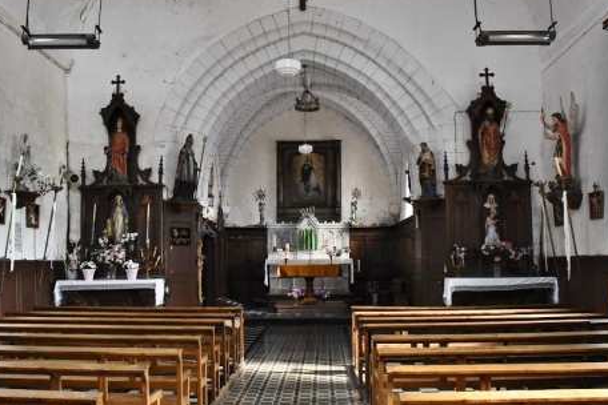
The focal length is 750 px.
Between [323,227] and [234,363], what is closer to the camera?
[234,363]

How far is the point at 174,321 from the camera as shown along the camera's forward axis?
26.8 feet

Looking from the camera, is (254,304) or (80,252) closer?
(80,252)

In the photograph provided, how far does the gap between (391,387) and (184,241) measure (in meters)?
10.9

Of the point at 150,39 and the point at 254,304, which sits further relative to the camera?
the point at 254,304

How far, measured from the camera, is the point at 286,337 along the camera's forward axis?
13.7m

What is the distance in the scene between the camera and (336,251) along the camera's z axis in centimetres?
2148

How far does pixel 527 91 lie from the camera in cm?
1521

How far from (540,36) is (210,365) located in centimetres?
646

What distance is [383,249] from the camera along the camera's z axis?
2212 centimetres

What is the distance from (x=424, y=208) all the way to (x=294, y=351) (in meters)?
5.07

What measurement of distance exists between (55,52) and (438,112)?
25.2 ft

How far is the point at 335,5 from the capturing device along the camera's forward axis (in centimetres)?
1554

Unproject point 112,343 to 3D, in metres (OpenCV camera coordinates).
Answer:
(-1.73, 1.27, 6.74)

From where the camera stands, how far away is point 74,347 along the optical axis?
6.38 m

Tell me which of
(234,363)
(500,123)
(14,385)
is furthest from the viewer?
(500,123)

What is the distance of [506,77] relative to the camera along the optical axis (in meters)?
15.3

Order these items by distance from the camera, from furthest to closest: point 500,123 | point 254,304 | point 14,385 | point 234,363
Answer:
point 254,304, point 500,123, point 234,363, point 14,385

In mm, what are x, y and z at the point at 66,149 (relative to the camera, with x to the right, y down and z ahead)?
(-4778, -1057, 14971)

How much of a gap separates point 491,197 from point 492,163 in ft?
2.30

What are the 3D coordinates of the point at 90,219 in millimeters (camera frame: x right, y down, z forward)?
(-4247, 331, 14810)

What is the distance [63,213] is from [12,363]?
10041mm

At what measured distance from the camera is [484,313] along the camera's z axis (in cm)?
957
